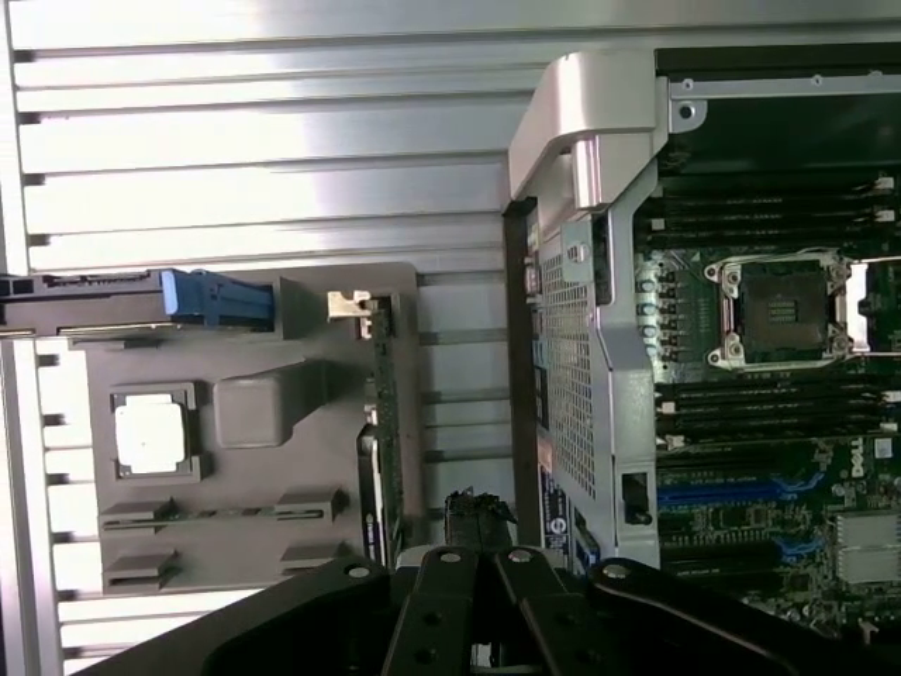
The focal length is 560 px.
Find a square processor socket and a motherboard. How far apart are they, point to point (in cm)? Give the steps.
Square processor socket: pixel (783, 313), depth: about 35.9 cm
Motherboard: pixel (767, 275), depth: about 35.8 cm
Offset in the image plane: about 2.7 cm
Depth offset = 35.9 - 35.8 = 0.1 cm
Total distance = sqrt(offset in the image plane^2 + depth offset^2) = sqrt(2.7^2 + 0.1^2) = 2.7 cm
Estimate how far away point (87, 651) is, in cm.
37.5
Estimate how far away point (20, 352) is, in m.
0.366
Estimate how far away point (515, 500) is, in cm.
36.5
